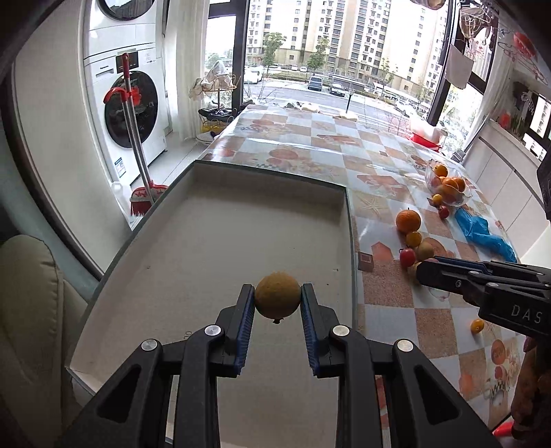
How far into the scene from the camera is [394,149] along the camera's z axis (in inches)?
18.78

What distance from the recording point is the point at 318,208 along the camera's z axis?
0.895ft

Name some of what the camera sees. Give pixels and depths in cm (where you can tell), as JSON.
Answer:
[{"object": "small yellow fruit", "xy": [477, 325]}, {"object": "empty grey tray", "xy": [220, 241], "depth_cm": 22.0}, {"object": "tan round fruit", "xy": [277, 296], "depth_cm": 10.7}]

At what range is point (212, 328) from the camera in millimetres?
79

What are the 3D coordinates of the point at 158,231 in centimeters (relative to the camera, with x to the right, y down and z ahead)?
(-13.3, -0.5, 21.1)

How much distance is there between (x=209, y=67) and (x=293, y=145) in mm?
1441

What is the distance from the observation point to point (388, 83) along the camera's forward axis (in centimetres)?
235.5

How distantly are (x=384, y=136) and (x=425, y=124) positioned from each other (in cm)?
118.8

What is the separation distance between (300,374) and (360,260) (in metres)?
0.139

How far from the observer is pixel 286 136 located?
16.64 inches

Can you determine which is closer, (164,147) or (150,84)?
(150,84)

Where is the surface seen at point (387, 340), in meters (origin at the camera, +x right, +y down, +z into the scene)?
(0.105, 0.099, 0.166)

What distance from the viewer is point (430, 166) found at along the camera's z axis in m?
0.337

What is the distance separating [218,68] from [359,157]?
1.307 m

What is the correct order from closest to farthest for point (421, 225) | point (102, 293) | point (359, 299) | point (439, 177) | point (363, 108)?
point (102, 293) → point (359, 299) → point (421, 225) → point (439, 177) → point (363, 108)

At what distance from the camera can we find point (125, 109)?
0.454 metres

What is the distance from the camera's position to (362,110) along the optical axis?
2.657 metres

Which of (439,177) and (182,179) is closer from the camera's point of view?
(182,179)
